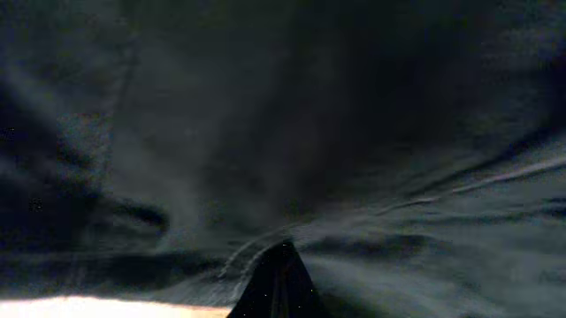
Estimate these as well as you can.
**Looking down the gripper's axis, how far ahead of the tips is the navy garment at (226, 128)? Tell me briefly.**
1.4 cm along the approach axis.

**quick check: the navy garment at (226, 128) left or right of the tool tip
Answer in a sentence.**
The answer is left.

**Give the up/down error between the gripper's forward axis and the navy garment at (226, 128), measured in the wrist camera view. Answer in a sentence.**
Offset is 4.2 cm up.

